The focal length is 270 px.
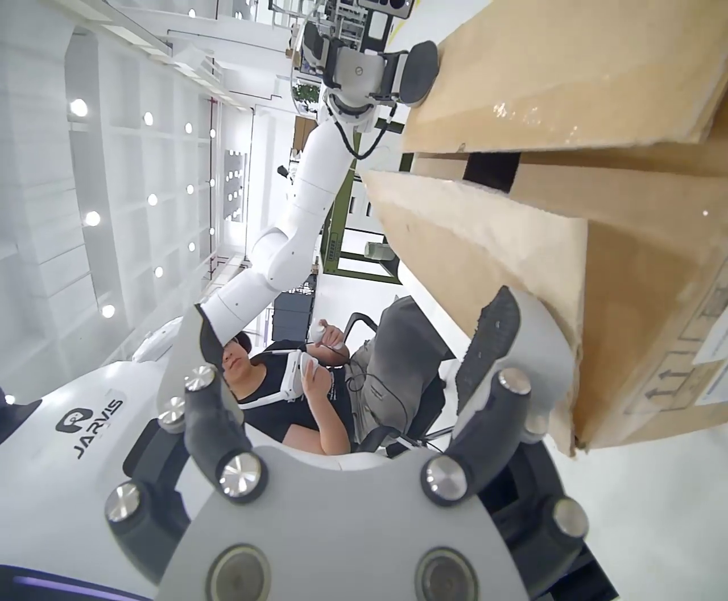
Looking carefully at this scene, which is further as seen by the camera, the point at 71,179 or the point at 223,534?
the point at 71,179

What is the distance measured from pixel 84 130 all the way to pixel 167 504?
18.115 feet

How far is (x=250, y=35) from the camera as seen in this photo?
4.51 m

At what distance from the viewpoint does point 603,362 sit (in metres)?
0.10

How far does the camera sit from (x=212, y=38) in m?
4.46

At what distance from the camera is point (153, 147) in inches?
186.41

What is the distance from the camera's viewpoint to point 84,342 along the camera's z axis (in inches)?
153.53

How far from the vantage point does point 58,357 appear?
3491 mm

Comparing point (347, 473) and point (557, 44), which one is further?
point (557, 44)

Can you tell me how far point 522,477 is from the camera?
0.07 meters

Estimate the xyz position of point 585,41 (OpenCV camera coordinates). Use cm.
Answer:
(10.4, -11.1, 10.6)

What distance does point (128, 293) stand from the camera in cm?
460.7

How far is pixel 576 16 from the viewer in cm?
10.9

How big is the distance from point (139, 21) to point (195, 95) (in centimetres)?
203.0

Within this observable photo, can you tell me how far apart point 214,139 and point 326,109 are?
750.4 centimetres

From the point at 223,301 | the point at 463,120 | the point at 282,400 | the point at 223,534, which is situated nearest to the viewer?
the point at 223,534

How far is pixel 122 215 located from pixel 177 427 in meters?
5.75

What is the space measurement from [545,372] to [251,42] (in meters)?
6.60

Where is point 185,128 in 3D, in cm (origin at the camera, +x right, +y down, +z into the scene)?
(-352.8, -336.2, 545.8)

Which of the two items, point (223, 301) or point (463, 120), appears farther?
point (223, 301)

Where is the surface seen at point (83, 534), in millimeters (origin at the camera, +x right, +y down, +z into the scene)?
(-242, 220, 210)

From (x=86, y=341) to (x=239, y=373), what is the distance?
4.91m

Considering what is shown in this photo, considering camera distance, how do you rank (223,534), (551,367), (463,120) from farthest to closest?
(463,120) > (551,367) > (223,534)
